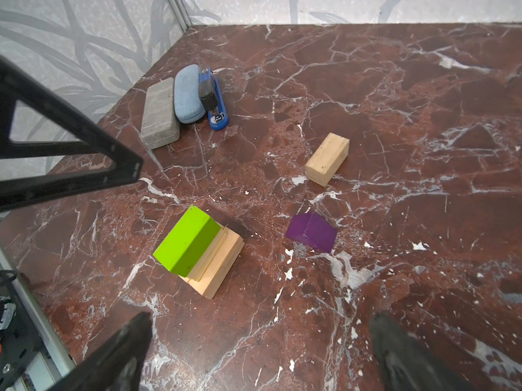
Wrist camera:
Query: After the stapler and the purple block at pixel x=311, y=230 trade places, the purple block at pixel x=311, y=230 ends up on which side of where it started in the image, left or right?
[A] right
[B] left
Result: B
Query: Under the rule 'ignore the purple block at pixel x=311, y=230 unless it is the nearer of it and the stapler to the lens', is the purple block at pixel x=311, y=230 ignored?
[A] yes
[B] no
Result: B
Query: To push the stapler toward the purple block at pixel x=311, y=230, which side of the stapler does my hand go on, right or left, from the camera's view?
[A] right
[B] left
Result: B
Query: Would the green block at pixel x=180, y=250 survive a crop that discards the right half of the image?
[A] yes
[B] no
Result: A
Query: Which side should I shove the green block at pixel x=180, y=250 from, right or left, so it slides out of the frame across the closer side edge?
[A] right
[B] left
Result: A
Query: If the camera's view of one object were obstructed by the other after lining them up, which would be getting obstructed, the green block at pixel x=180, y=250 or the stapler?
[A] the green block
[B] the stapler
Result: B
